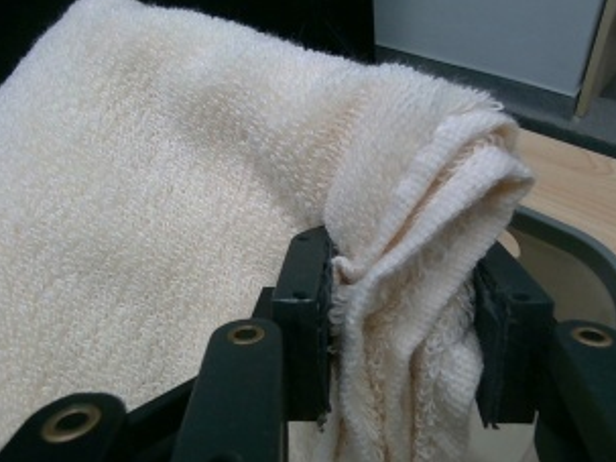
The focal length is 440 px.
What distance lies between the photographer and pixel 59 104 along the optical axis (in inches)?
5.45

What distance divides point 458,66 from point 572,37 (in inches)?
13.38

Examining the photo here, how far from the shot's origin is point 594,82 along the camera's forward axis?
116.5cm

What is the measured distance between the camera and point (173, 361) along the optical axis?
0.111 meters

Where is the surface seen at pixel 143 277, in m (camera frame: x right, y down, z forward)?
(-0.043, 0.012, 0.121)

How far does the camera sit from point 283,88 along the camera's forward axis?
0.106m

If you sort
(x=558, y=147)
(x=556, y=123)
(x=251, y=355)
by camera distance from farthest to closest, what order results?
1. (x=556, y=123)
2. (x=558, y=147)
3. (x=251, y=355)

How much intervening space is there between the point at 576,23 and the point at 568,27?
21 mm

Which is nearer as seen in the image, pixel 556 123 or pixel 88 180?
pixel 88 180

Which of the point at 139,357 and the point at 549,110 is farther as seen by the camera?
the point at 549,110

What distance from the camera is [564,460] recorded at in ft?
0.199

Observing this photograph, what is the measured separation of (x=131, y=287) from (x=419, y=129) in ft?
0.278

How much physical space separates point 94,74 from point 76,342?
77mm

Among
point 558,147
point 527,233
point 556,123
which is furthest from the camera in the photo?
point 556,123

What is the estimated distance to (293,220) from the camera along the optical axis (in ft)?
0.357

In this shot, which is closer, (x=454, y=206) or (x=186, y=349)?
(x=454, y=206)

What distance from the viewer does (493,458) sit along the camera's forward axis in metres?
0.197

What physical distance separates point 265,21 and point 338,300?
120.8cm

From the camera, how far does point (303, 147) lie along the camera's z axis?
0.099 m

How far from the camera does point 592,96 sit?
120.3 cm

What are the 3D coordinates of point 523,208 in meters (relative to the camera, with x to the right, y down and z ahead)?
(0.096, -0.010, 0.187)

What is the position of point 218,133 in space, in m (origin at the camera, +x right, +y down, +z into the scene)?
(-0.023, -0.026, 0.119)

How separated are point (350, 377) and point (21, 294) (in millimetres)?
94
